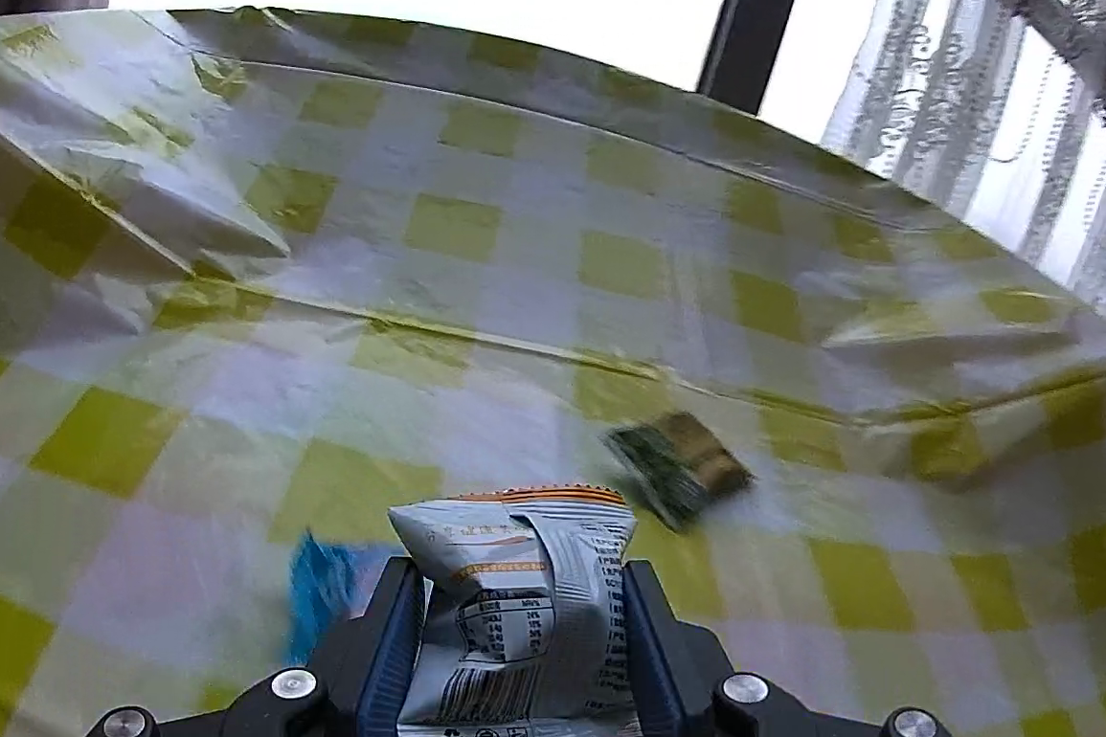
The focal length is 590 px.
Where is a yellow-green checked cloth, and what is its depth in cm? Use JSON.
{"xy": [120, 301], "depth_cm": 25.8}
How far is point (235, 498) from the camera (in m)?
0.198
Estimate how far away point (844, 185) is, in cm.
47.3
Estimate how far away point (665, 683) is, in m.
0.080
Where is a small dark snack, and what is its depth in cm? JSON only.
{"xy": [683, 470], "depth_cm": 24.6}
